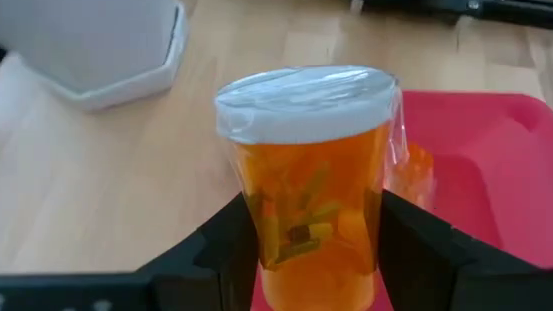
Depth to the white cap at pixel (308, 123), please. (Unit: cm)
6.9 cm
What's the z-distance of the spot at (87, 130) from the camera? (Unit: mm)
251 mm
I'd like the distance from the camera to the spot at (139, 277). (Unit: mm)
35 mm
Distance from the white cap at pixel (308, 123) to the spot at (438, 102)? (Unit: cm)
16.0 cm
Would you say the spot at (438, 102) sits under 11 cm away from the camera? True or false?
False
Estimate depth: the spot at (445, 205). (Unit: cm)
22.2 cm
